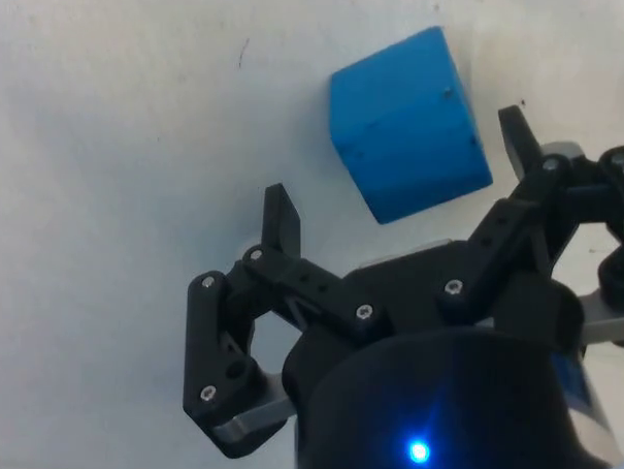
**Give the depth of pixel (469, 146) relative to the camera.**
23.3 cm.

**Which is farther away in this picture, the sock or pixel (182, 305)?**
No sock visible.

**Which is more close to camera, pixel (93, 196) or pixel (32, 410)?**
Pixel (93, 196).

